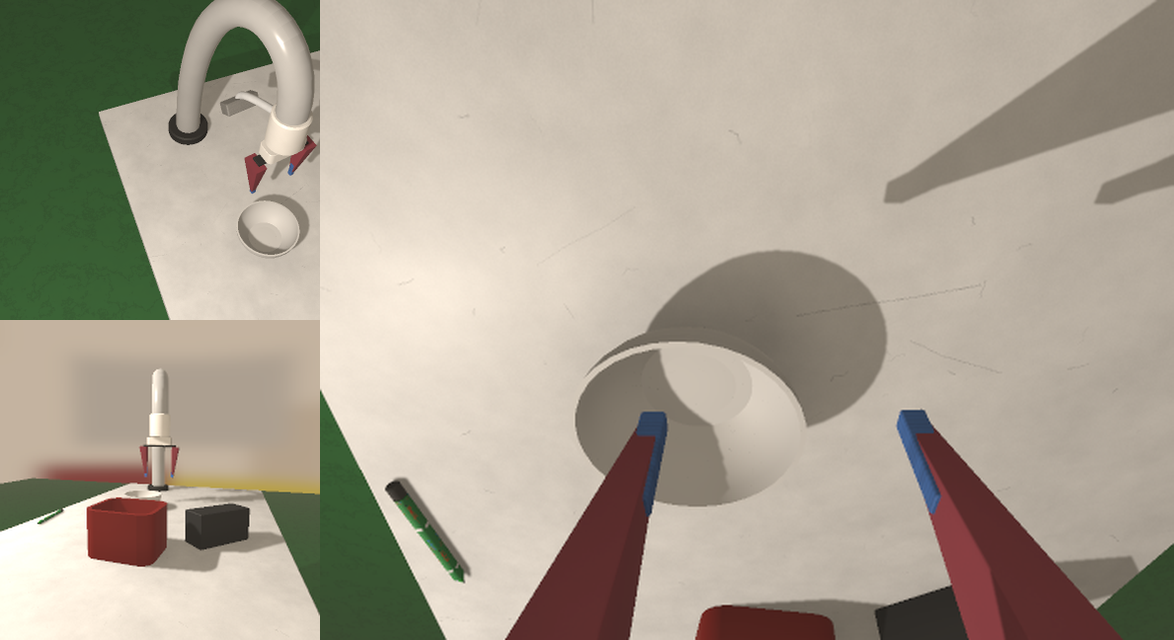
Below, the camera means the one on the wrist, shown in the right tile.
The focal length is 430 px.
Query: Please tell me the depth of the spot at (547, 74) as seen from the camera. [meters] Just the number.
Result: 0.170
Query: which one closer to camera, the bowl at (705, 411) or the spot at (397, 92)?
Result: spot at (397, 92)
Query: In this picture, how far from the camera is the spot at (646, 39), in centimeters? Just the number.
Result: 16.3
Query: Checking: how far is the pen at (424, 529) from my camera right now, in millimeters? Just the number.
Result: 322
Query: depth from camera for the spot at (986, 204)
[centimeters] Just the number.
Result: 19.5
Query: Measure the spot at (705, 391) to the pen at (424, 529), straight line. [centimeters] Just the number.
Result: 25.5
